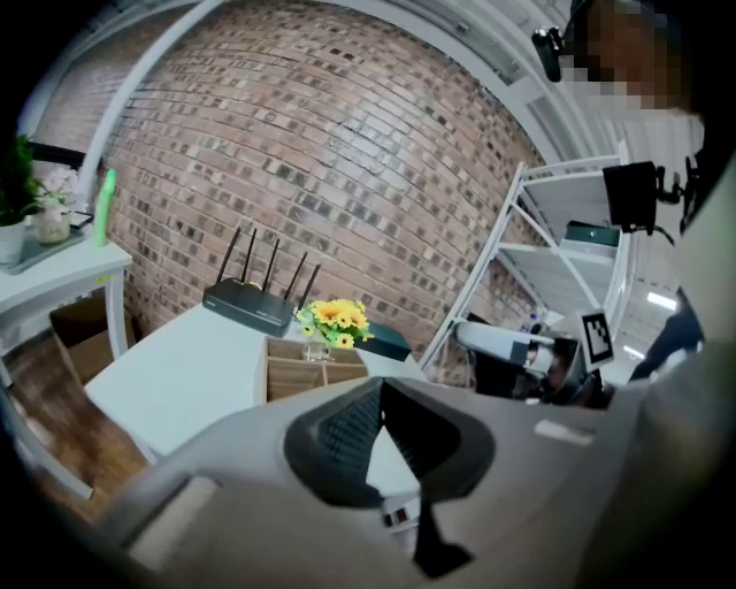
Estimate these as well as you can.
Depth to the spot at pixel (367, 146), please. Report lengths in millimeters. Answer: 554
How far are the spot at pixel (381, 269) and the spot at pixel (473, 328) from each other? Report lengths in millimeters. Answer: 559
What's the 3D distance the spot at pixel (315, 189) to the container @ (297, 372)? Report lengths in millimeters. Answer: 600
